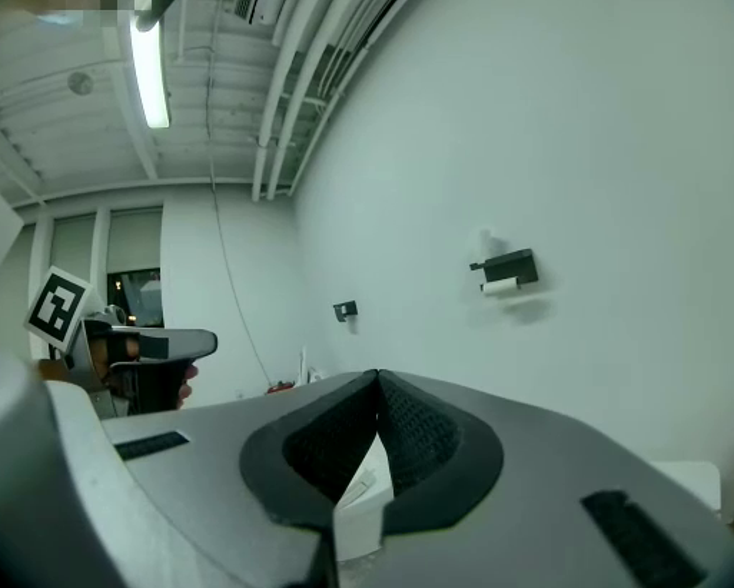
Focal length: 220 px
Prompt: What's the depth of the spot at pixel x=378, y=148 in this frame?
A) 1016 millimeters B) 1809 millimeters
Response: A

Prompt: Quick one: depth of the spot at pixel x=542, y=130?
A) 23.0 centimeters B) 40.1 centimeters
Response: B

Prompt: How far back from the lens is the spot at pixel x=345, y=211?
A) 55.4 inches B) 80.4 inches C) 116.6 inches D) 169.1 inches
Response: A

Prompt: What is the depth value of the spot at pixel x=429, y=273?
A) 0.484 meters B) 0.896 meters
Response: B

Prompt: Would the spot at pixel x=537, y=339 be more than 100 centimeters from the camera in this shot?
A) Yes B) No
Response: B

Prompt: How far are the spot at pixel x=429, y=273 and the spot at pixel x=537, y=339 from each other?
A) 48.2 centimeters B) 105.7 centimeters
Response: A

